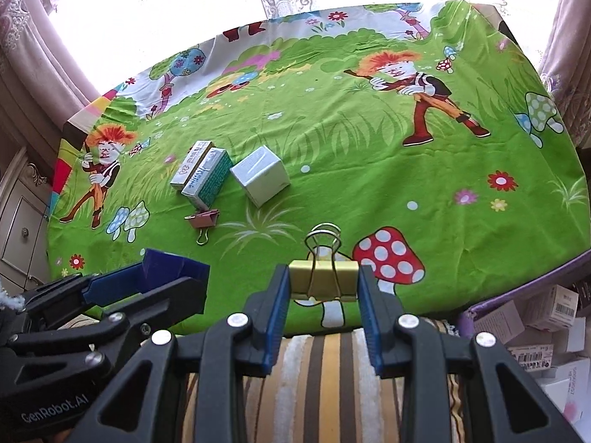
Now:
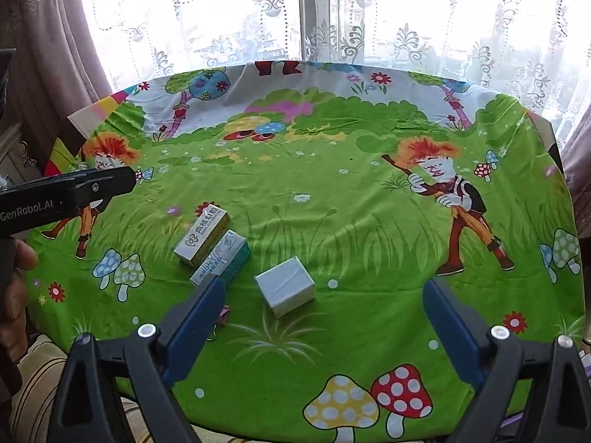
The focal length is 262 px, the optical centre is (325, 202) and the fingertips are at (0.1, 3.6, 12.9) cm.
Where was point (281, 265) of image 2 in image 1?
[252, 154]
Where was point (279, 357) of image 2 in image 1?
[263, 241]
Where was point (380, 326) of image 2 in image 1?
[354, 195]
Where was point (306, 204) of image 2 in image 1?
[279, 120]
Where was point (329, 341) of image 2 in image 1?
[307, 216]
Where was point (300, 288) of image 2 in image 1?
[269, 165]
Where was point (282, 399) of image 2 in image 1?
[268, 282]
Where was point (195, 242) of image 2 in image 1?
[186, 169]
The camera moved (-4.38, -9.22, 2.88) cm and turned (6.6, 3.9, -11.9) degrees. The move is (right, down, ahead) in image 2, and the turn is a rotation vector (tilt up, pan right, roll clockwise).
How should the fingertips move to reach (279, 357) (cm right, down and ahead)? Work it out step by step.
In image 1: (263, 241)
Lens distortion: too large to triangulate
Depth: about 20.7 cm
Right of the camera: about -4.1 cm
Down from the camera: about 14.2 cm
From the fingertips = (right, down, depth) - fingertips = (-4.1, 14.2, 20.7) - (0.1, 3.6, 12.9) = (-4.2, 10.6, 7.8) cm
Would closing now pinch that exact spot? no
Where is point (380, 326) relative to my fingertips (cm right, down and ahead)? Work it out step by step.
In image 1: (354, 195)
Lens distortion: too large to triangulate
Depth: about 22.6 cm
Right of the camera: about 5.3 cm
Down from the camera: about 11.8 cm
From the fingertips = (right, down, depth) - fingertips = (5.3, 11.8, 22.6) - (0.1, 3.6, 12.9) = (5.2, 8.2, 9.7) cm
Would closing now pinch that exact spot? no
